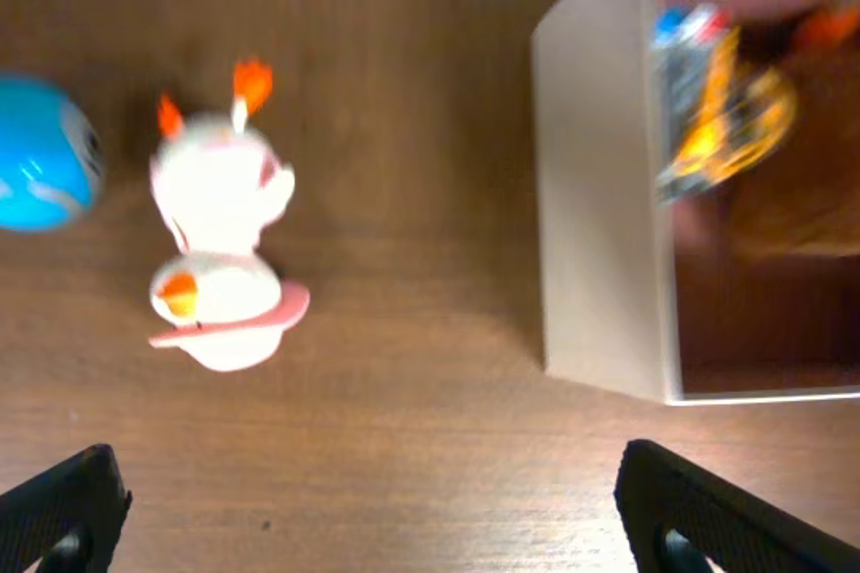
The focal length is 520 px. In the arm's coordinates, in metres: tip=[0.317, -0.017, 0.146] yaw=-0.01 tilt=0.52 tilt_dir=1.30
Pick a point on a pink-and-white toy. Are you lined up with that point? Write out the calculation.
Pink-and-white toy: at (223, 183)
Spot straight below the gripper: (323, 370)
Error right in the picture ~ -0.044 m
Error up in the picture ~ 0.081 m
Picture right, in the arm's axes = (cos(yaw), sin(yaw)) = (cos(-0.01), sin(-0.01)) = (1.000, -0.010)
Picture up, in the arm's axes = (-sin(yaw), cos(yaw)) = (0.010, 1.000)
Move = error right * picture right + error up * picture up = -0.044 * (1.000, -0.010) + 0.081 * (0.010, 1.000) = (-0.043, 0.081) m
Goal = tip + move = (0.317, -0.017) + (-0.043, 0.081) = (0.274, 0.064) m
Length of the move = sqrt((-0.043)**2 + 0.081**2) = 0.092 m
Lined up (within 0.02 m)? 0.092 >= 0.02, so no
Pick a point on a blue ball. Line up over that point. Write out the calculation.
Blue ball: at (8, 142)
Spot straight below the gripper: (323, 370)
Error right in the picture ~ -0.119 m
Error up in the picture ~ 0.090 m
Picture right, in the arm's axes = (cos(yaw), sin(yaw)) = (cos(-0.01), sin(-0.01)) = (1.000, -0.010)
Picture up, in the arm's axes = (-sin(yaw), cos(yaw)) = (0.010, 1.000)
Move = error right * picture right + error up * picture up = -0.119 * (1.000, -0.010) + 0.090 * (0.010, 1.000) = (-0.118, 0.091) m
Goal = tip + move = (0.317, -0.017) + (-0.118, 0.091) = (0.199, 0.074) m
Length of the move = sqrt((-0.118)**2 + 0.091**2) = 0.149 m
Lined up already (within 0.02 m)? 0.149 >= 0.02, so no
